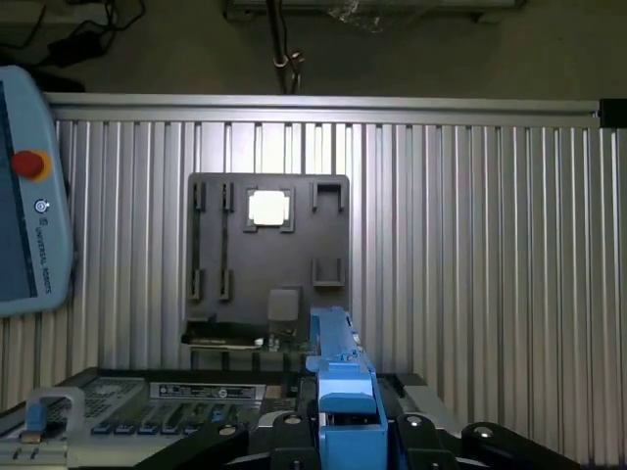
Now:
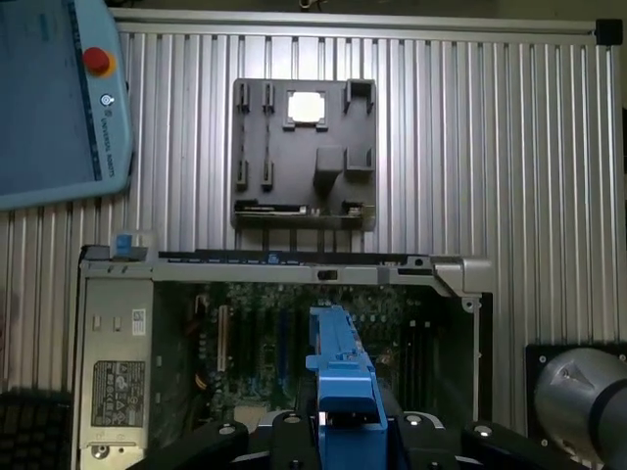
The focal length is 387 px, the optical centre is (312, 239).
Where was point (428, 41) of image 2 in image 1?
[409, 125]
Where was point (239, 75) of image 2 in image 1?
[195, 168]
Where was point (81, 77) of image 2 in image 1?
[14, 179]
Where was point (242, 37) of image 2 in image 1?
[198, 124]
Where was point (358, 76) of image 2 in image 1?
[329, 167]
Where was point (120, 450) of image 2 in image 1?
out of view
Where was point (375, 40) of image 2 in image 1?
[349, 125]
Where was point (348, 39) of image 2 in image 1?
[318, 124]
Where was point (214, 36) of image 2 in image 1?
[167, 123]
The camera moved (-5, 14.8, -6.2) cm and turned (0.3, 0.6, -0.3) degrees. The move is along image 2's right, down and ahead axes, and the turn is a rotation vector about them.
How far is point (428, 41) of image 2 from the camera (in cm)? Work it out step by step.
Match in image 1: (409, 125)
Lens distortion: small
Corrected for the turn = (409, 125) rotated by (-0.3, -0.6, 0.3) degrees = (405, 128)
Parallax in y = 128 - 41 = 87 px
Pixels from centre = 128 - 239 = -111 px
Depth = (focal length * move down - pixels from centre * move ahead) / parallax = (387 * 14.8 - (-111) * (-6.2)) / 87 = (5727.6 - 688.2) / 87 = 5039.4 / 87 = 57.9 cm
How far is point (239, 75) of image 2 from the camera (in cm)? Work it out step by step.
Match in image 1: (195, 168)
Lens distortion: small
Corrected for the turn = (195, 168) rotated by (-0.3, -0.6, 0.3) degrees = (191, 169)
Parallax in y = 169 - 75 = 94 px
Pixels from centre = 169 - 239 = -70 px
Depth = (focal length * move down - pixels from centre * move ahead) / parallax = (387 * 14.8 - (-70) * (-6.2)) / 94 = (5727.6 - 434) / 94 = 5293.6 / 94 = 56.3 cm
